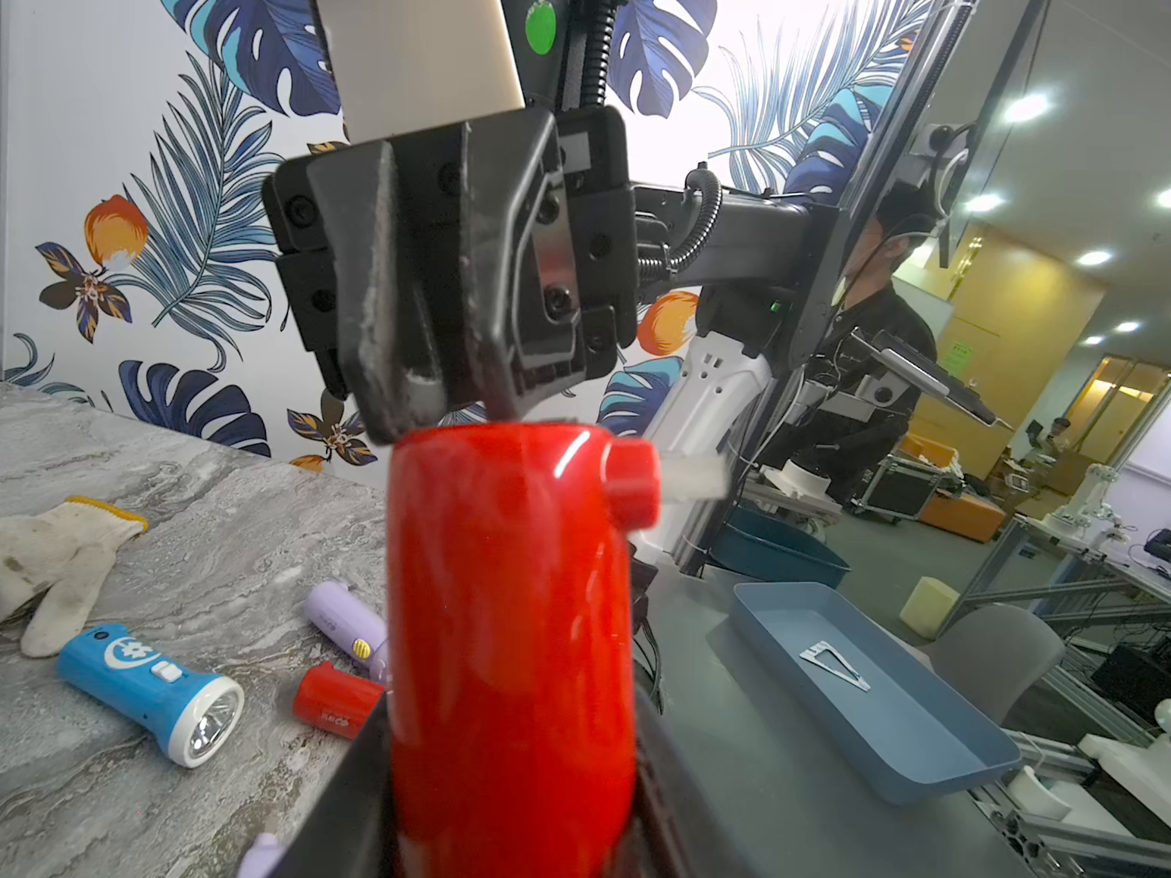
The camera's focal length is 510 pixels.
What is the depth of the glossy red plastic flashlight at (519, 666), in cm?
6.7
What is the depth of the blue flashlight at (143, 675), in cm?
33.3
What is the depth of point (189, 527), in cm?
50.4
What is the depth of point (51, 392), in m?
0.710
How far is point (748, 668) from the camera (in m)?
0.604
